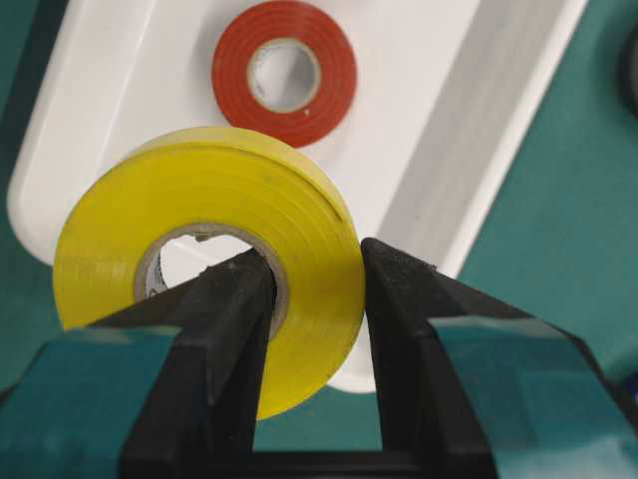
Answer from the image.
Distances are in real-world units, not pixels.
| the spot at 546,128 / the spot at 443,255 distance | 3.7 inches. |
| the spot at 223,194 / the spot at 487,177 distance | 7.6 inches. |
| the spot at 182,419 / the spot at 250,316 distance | 1.9 inches. |
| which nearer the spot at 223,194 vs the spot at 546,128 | The spot at 223,194. |
